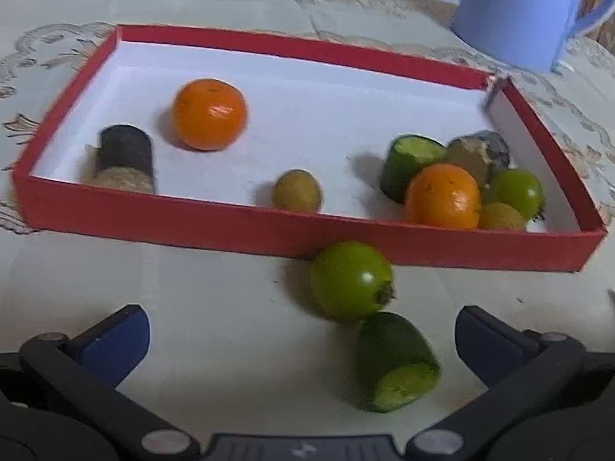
Question: Camera-to-green fruit at (x=348, y=275) range (m)?
Answer: Roughly 0.178 m from the viewpoint.

Question: distance the shallow red cardboard tray at (x=51, y=204) and the green fruit at (x=348, y=275)
In m, please.
Answer: Close to 0.133 m.

Question: Is the breadth of the green fruit at (x=348, y=275) smaller than 0.02 m?
Answer: No

Question: What's the range from the camera to the dark cut cylinder at (x=127, y=145) (m)?
Answer: Its depth is about 0.204 m.

Question: Along the viewing direction, how far away is the shallow red cardboard tray at (x=51, y=204) (m)?
Answer: About 0.186 m.

